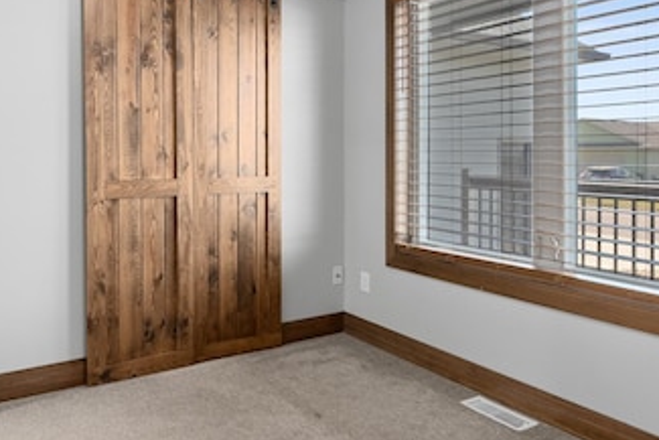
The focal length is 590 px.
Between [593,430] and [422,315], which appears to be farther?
[422,315]

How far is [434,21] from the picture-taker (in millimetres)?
3311

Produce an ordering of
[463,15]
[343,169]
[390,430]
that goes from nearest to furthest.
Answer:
[390,430]
[463,15]
[343,169]

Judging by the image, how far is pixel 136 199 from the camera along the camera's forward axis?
302 cm

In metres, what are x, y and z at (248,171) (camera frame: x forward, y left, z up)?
(3.45, 0.49, 0.29)

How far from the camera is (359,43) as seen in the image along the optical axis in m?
3.68

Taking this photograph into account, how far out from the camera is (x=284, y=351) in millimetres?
3582

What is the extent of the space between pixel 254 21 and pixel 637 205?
2.12 m

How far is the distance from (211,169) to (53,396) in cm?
140

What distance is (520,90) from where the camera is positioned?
2902mm

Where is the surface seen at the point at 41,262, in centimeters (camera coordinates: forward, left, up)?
(277, 141, -21)

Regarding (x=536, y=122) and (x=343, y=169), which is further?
(x=343, y=169)

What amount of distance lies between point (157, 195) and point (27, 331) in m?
0.92

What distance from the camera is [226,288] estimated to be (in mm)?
3427

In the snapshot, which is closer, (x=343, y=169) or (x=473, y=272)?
(x=473, y=272)

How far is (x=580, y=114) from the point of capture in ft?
8.78

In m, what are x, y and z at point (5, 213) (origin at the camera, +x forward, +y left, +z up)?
(2.62, 1.53, 0.02)

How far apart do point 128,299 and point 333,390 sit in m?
1.13

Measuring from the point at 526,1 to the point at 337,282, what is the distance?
6.57ft

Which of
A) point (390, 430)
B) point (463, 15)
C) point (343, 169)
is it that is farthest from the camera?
point (343, 169)

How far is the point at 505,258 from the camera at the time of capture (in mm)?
3081

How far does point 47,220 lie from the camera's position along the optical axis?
276cm

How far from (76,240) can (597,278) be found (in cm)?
236
